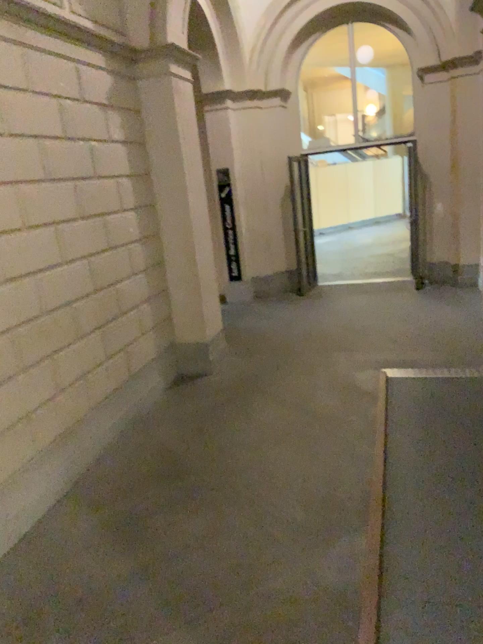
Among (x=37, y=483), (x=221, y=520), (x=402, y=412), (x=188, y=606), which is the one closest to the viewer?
(x=188, y=606)

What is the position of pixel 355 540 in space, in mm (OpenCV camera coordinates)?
(593, 1171, 2795)

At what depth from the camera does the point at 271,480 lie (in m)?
3.46

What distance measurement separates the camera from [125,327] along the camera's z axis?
472 cm

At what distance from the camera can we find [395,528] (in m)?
2.49

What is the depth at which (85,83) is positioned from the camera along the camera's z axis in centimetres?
416

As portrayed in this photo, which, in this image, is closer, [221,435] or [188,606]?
[188,606]

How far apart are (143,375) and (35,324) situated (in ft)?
5.51

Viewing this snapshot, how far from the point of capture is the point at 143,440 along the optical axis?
418 centimetres

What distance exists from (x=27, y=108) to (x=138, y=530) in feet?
8.80

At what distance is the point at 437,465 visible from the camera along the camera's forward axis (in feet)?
10.0

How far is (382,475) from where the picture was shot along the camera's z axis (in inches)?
116

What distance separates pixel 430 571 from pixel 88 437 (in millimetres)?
2683

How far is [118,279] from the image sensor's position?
459 centimetres

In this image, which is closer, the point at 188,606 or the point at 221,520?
the point at 188,606

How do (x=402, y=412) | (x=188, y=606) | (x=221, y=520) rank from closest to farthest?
(x=188, y=606) → (x=221, y=520) → (x=402, y=412)

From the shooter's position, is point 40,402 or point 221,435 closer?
point 40,402

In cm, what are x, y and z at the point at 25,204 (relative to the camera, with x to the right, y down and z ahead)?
(-135, -70, 338)

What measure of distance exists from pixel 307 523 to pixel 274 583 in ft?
1.52

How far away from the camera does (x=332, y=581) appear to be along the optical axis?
2576 mm

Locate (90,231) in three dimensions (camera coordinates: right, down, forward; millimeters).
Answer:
(-1153, -643, 4152)

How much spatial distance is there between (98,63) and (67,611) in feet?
12.8

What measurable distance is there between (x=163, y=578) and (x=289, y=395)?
227 centimetres
